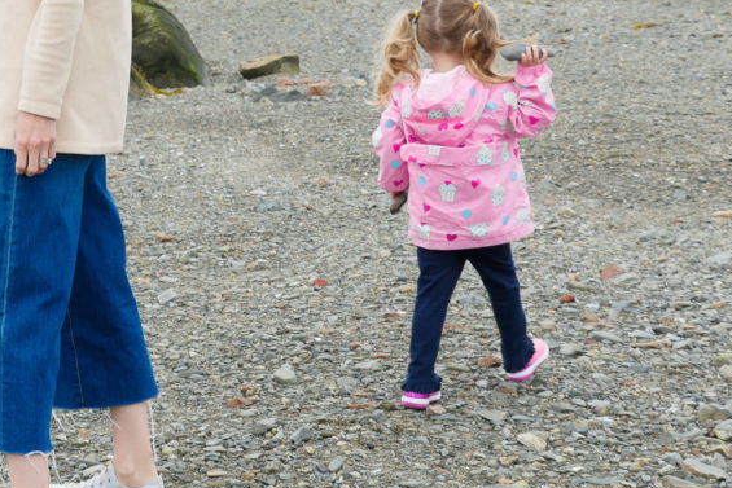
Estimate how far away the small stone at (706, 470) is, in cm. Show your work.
Edge pixels: (682, 460), (727, 478)
Real size ≈ 16.6 cm
Apparent size = √((727 − 682)² + (478 − 460)²) = 48 px
Focal length ≈ 1200 px
Depth = focal length × real size ÷ apparent size = 1200 × 16.6 ÷ 48 = 415.0 cm
